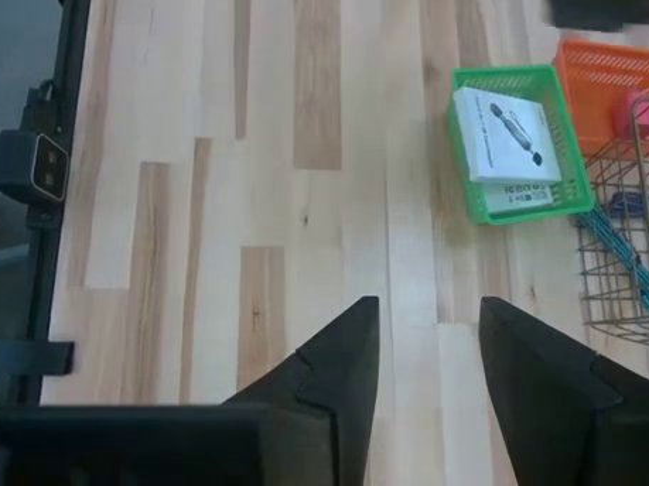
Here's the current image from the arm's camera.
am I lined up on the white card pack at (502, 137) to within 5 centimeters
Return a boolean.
false
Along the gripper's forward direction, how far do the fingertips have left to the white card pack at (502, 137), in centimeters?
32 centimeters
